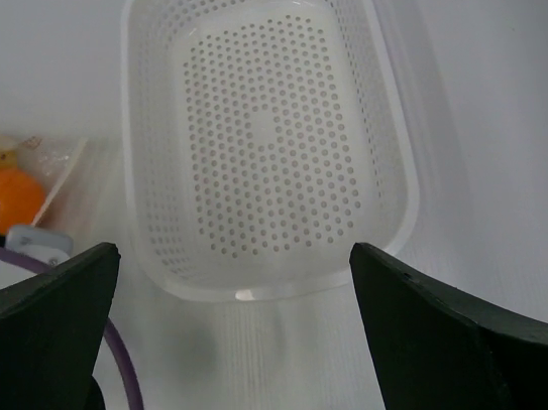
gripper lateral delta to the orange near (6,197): 23.4 centimeters to the left
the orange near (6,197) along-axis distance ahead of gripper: 17.2 centimeters
